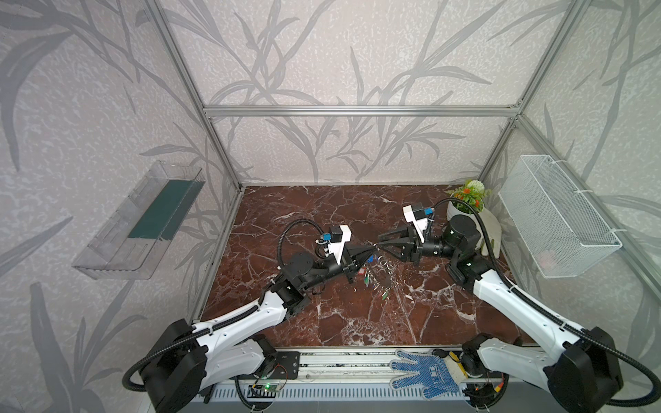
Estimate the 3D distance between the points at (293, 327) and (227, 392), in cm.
23.5
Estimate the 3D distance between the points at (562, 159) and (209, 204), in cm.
128.3
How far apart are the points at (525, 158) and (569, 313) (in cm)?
49.6
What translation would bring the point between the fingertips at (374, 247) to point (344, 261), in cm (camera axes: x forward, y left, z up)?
-5.0, 7.9, -2.5
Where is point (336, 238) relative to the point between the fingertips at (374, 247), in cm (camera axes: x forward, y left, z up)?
-7.8, 9.6, 3.2
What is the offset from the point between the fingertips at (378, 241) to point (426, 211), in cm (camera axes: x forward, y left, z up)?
-6.5, -10.3, 7.9
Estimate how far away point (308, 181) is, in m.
1.278
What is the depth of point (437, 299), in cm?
88.3
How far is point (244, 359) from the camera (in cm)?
58.0
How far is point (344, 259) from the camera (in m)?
0.606
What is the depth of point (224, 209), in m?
1.178
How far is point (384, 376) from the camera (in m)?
0.743
